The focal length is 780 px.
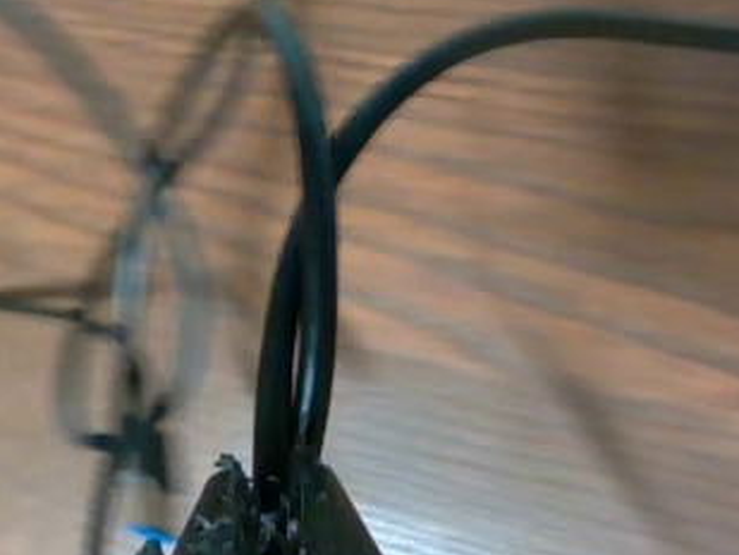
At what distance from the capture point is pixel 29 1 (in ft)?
0.919

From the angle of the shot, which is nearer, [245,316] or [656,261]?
[656,261]

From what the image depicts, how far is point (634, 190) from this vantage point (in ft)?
0.752

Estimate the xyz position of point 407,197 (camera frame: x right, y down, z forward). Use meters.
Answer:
(0.011, -0.025, 0.242)

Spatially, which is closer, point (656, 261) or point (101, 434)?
point (656, 261)

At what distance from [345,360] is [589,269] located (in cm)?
7.5

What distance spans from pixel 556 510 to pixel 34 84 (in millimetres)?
229

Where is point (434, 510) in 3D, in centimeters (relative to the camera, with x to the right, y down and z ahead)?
(1.8, 6.7, 23.2)

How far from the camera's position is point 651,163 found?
0.751ft

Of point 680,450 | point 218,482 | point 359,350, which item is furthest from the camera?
point 359,350

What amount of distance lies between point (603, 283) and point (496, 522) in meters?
0.074

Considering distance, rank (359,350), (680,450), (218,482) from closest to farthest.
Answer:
(218,482) → (680,450) → (359,350)

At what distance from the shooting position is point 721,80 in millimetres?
228

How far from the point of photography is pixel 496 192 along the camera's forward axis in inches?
9.33

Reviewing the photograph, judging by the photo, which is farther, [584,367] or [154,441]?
[154,441]

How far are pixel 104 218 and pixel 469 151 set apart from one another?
0.127 meters

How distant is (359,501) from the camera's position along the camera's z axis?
236 millimetres

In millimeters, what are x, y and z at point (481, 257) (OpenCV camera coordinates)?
(32, -6, 236)

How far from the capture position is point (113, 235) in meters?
0.263

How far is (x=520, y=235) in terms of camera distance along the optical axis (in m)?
0.234

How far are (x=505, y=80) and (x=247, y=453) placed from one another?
13.9cm

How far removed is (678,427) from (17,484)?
0.694ft

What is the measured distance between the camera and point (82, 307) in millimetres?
262
